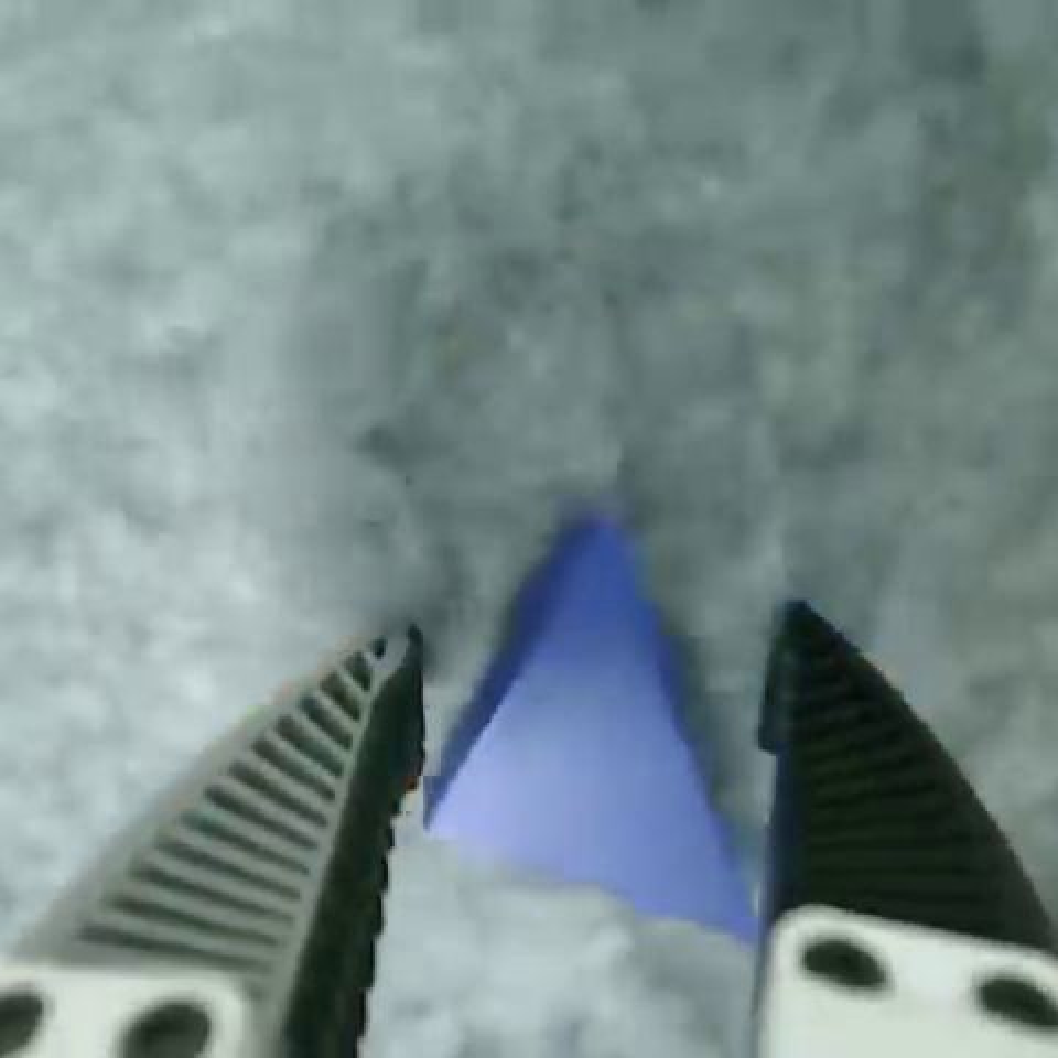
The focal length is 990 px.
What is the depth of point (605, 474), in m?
0.101
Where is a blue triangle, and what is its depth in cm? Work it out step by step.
Location: (569, 781)
Endpoints: (427, 809), (681, 727)
Size in pixels = √((681 − 427)² + (809 − 727)²) = 267 px
Physical size ≈ 3.0 cm
Distance = focal length × physical size / size in pixels = 990 × 3.0 / 267 = 11.1 cm
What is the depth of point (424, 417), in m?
0.098
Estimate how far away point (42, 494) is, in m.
0.101
